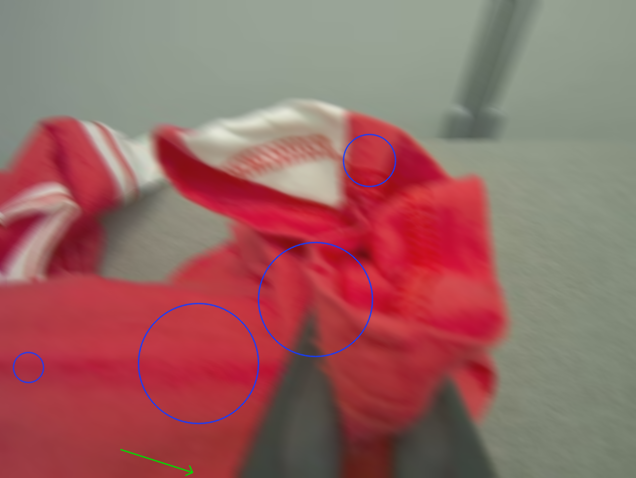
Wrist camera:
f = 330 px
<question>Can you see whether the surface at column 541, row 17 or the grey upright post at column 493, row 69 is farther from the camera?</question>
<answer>grey upright post at column 493, row 69</answer>
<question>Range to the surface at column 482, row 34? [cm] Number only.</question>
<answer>44.8</answer>
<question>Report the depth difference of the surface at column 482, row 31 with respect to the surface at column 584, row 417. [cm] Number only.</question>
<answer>29.4</answer>
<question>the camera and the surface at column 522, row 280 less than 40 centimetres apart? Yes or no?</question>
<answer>Yes.</answer>
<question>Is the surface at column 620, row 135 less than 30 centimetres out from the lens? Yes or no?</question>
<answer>No.</answer>
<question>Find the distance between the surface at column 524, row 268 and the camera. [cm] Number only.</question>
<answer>20.3</answer>
